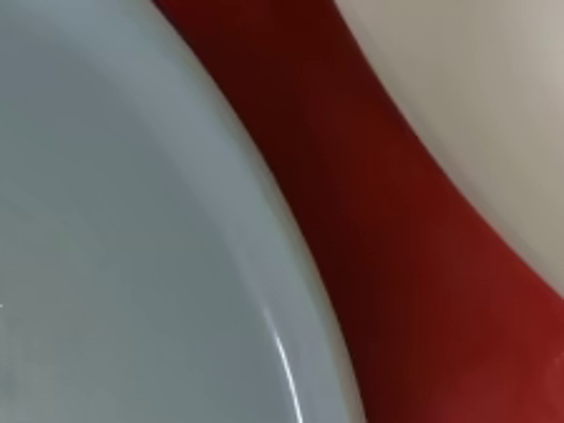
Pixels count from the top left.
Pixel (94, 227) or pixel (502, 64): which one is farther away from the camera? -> Pixel (94, 227)
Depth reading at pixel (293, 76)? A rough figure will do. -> 11 cm
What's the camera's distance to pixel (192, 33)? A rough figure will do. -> 11 cm
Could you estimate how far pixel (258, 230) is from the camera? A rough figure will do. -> 10 cm
